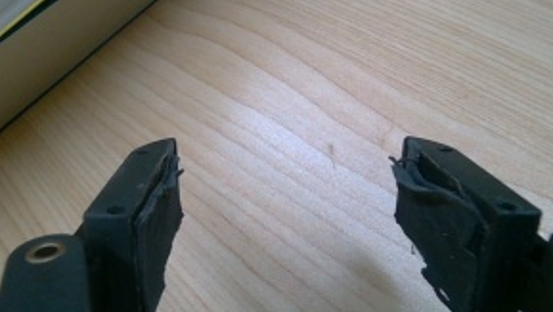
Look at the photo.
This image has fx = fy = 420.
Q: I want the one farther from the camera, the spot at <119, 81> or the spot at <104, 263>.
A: My answer is the spot at <119, 81>.
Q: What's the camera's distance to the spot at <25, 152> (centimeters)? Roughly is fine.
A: Approximately 15 centimetres.
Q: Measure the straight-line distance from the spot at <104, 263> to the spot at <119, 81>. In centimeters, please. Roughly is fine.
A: 11 centimetres or so.
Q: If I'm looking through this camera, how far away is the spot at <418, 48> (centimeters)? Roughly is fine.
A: Approximately 16 centimetres.
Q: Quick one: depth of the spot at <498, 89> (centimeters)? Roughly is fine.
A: Around 15 centimetres.
